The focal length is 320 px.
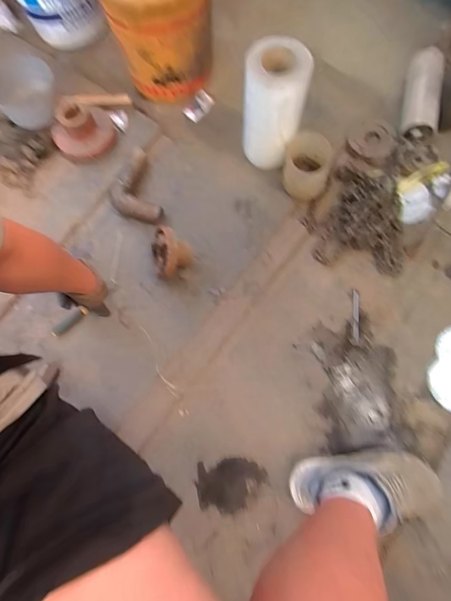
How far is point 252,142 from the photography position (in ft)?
2.717

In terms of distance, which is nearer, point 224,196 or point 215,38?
point 224,196

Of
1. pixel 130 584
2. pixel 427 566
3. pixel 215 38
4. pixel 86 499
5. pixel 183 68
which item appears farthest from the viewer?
pixel 215 38

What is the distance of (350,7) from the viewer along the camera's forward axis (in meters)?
1.114

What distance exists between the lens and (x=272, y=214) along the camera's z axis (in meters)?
0.857

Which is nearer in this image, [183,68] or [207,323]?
[207,323]

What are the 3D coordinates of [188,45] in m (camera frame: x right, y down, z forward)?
(-0.098, -0.682, 0.852)

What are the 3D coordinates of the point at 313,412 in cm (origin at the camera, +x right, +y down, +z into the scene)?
(20.2, 25.8, 73.4)

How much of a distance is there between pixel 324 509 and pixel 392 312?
1.604ft

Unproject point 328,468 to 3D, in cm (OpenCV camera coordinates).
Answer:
(21.0, 34.3, 64.9)

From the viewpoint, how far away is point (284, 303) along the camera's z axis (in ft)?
2.634

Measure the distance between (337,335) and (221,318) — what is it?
289mm

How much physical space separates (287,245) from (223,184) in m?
0.255

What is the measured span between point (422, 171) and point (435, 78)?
0.250m

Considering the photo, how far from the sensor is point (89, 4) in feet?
3.150

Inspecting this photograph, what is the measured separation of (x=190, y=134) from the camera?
3.108 ft

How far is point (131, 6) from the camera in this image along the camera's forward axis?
0.703 meters

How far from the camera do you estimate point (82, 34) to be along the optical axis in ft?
3.386

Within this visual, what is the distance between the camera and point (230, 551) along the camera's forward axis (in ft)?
2.207

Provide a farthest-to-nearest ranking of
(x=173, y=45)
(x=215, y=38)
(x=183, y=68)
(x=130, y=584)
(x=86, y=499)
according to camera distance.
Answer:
(x=215, y=38) > (x=183, y=68) > (x=173, y=45) > (x=86, y=499) > (x=130, y=584)

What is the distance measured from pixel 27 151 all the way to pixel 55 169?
0.303 ft

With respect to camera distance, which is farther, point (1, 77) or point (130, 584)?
point (1, 77)

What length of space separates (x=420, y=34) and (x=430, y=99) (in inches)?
14.20
